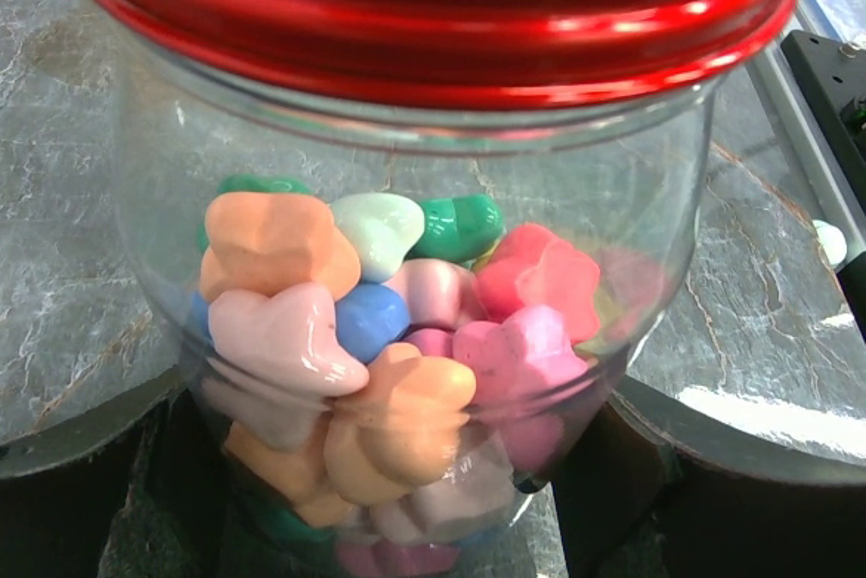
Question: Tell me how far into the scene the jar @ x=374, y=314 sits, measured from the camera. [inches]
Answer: 3.3

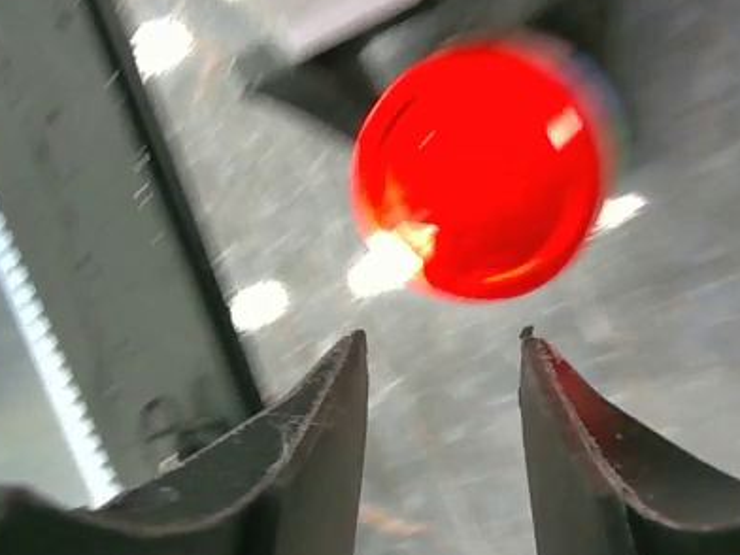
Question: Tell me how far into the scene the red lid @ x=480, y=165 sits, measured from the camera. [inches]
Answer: 7.0

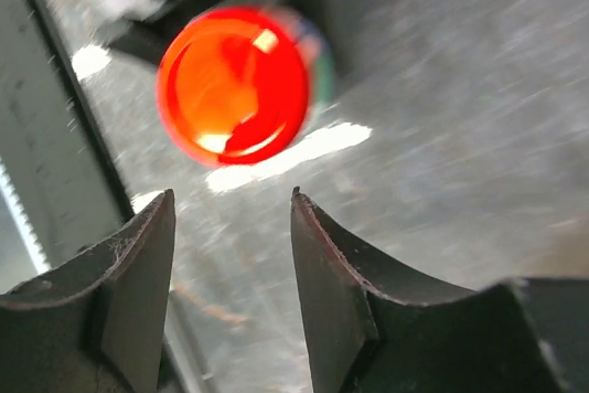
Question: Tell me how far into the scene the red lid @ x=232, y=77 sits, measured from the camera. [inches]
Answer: 6.8

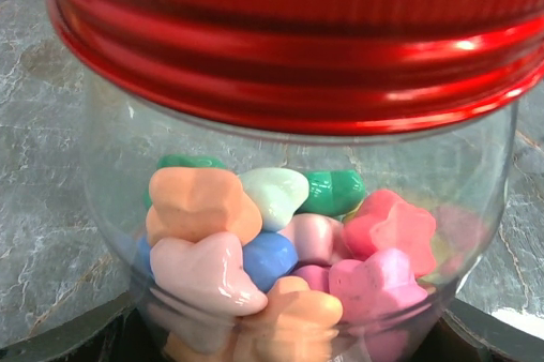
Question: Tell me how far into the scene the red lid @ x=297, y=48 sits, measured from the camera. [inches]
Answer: 2.3

